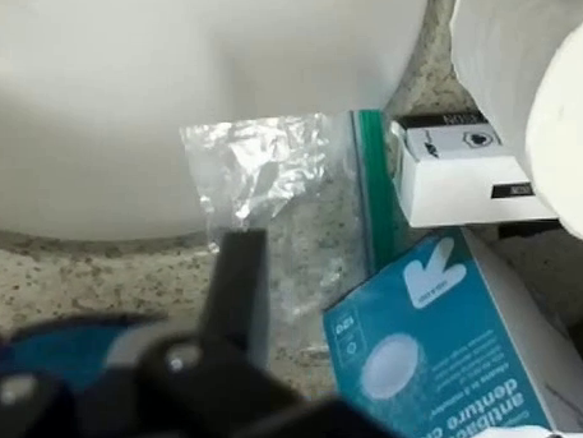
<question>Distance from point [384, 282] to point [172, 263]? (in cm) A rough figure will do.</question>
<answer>12 cm</answer>
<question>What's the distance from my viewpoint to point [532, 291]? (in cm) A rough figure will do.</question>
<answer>55 cm</answer>
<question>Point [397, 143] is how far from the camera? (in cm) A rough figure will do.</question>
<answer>48 cm</answer>
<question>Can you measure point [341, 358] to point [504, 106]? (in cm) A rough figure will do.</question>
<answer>20 cm</answer>
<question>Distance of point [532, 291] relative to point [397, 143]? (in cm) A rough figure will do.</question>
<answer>14 cm</answer>
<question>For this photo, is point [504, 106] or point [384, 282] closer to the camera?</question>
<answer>point [504, 106]</answer>
